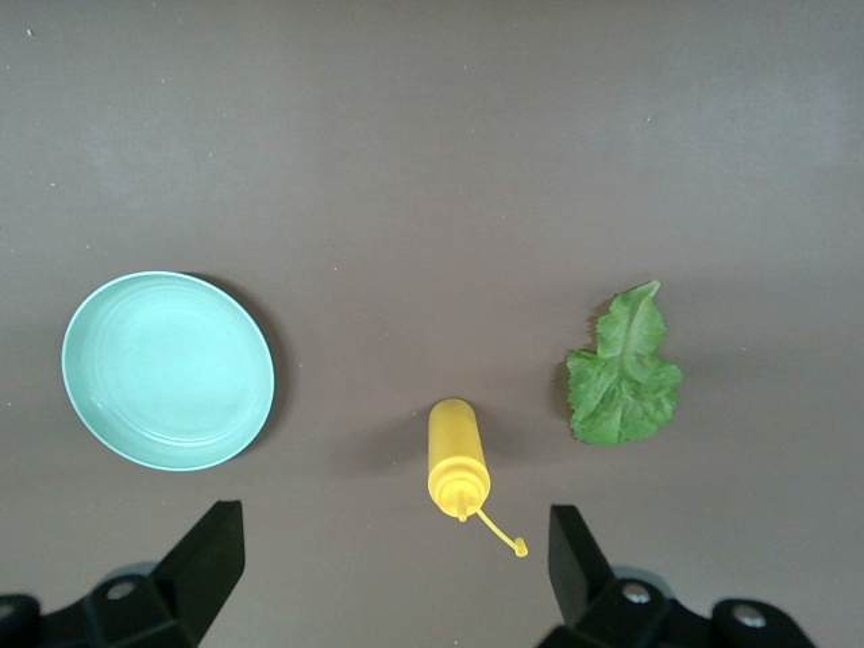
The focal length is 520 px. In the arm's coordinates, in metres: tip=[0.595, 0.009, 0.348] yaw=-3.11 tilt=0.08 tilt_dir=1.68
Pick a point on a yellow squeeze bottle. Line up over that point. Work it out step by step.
Yellow squeeze bottle: pixel (461, 482)
Spot straight below the gripper: (417, 317)
Offset right in the picture: about 0.032 m
Offset up in the picture: about -0.095 m
Picture right, in the arm's axes = (cos(yaw), sin(yaw)) = (cos(-3.11), sin(-3.11)) = (-1.000, -0.032)
Picture up, in the arm's axes = (-sin(yaw), cos(yaw)) = (0.032, -1.000)
Move = offset right * picture right + offset up * picture up = 0.032 * (-1.000, -0.032) + (-0.095) * (0.032, -1.000) = (-0.035, 0.094) m
Goal = tip + move = (0.595, 0.009) + (-0.035, 0.094) = (0.560, 0.103) m
Distance to move = sqrt((-0.035)^2 + 0.094^2) = 0.100 m
Lined up before the move (within 0.02 m)? 0.100 >= 0.02, so no
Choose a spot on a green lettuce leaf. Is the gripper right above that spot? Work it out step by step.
Green lettuce leaf: pixel (623, 398)
Spot straight below the gripper: (417, 317)
Offset right in the picture: about 0.202 m
Offset up in the picture: about -0.084 m
Picture right, in the arm's axes = (cos(yaw), sin(yaw)) = (cos(-3.11), sin(-3.11)) = (-1.000, -0.032)
Picture up, in the arm's axes = (-sin(yaw), cos(yaw)) = (0.032, -1.000)
Move = offset right * picture right + offset up * picture up = 0.202 * (-1.000, -0.032) + (-0.084) * (0.032, -1.000) = (-0.205, 0.078) m
Goal = tip + move = (0.595, 0.009) + (-0.205, 0.078) = (0.390, 0.087) m
Distance to move = sqrt((-0.205)^2 + 0.078^2) = 0.219 m
Lined up (within 0.02 m)? 0.219 >= 0.02, so no
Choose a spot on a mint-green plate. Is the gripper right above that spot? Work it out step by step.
Mint-green plate: pixel (166, 358)
Spot straight below the gripper: (417, 317)
Offset right in the picture: about -0.246 m
Offset up in the picture: about -0.035 m
Picture right, in the arm's axes = (cos(yaw), sin(yaw)) = (cos(-3.11), sin(-3.11)) = (-1.000, -0.032)
Picture up, in the arm's axes = (-sin(yaw), cos(yaw)) = (0.032, -1.000)
Move = offset right * picture right + offset up * picture up = -0.246 * (-1.000, -0.032) + (-0.035) * (0.032, -1.000) = (0.245, 0.043) m
Goal = tip + move = (0.595, 0.009) + (0.245, 0.043) = (0.840, 0.052) m
Distance to move = sqrt(0.245^2 + 0.043^2) = 0.249 m
Lined up (within 0.02 m)? 0.249 >= 0.02, so no
